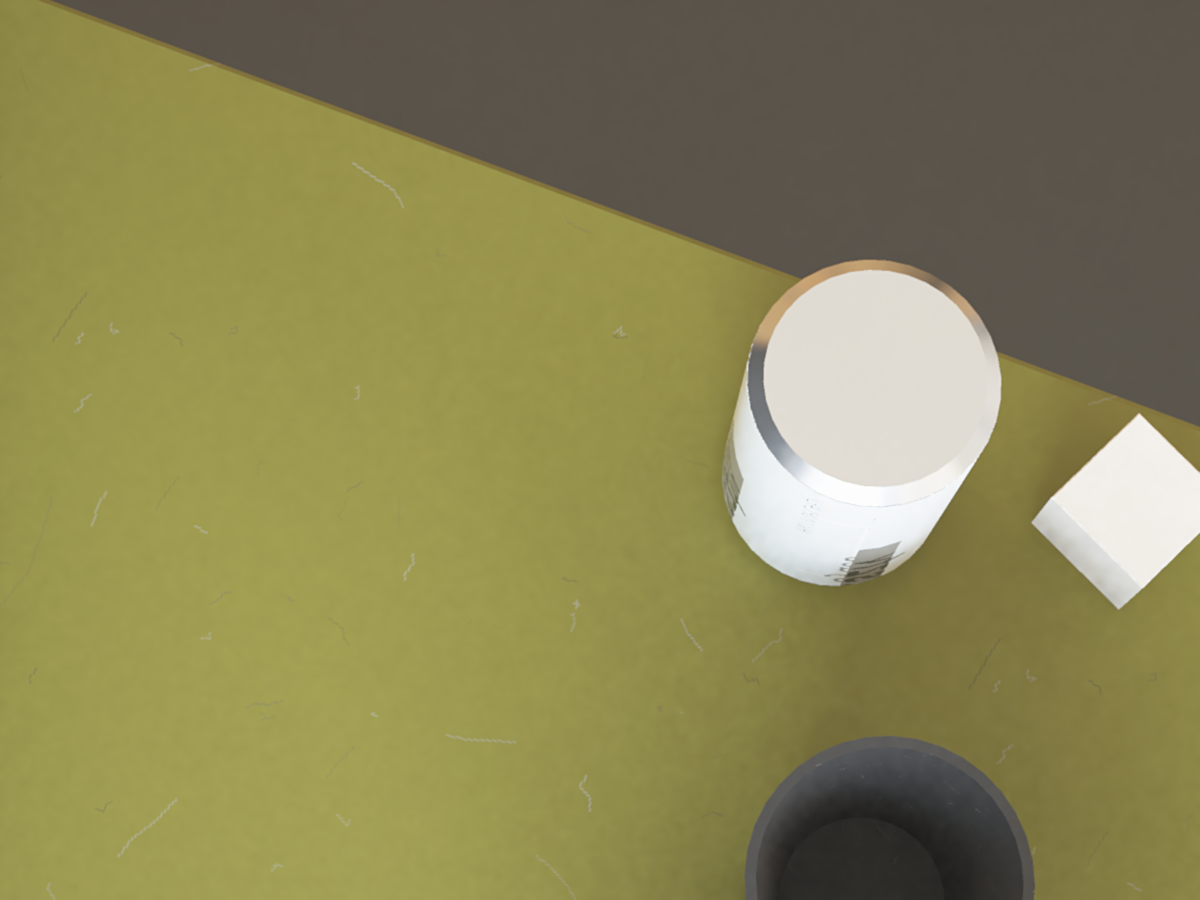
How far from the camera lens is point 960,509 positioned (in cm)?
86.7

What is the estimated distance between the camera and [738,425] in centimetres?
79.0

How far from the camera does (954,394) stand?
74.9 cm

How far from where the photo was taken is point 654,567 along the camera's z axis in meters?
0.862

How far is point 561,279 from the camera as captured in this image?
88.2 centimetres

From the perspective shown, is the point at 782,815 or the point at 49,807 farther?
the point at 49,807

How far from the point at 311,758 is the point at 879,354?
0.216 metres

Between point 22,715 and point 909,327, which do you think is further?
point 22,715

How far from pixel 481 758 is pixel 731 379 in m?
0.136

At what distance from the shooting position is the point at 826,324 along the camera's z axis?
0.753 meters

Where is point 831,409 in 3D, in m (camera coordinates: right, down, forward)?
(0.060, -0.010, 0.748)

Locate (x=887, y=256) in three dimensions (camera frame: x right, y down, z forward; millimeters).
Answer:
(161, -109, 1633)

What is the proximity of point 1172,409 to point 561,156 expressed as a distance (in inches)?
14.56

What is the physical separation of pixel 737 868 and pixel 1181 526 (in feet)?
0.529

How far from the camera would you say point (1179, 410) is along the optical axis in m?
1.615

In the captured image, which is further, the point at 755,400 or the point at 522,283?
the point at 522,283

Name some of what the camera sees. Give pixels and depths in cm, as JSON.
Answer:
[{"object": "block", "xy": [1125, 511], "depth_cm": 83.1}]

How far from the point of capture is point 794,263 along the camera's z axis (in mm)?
1631
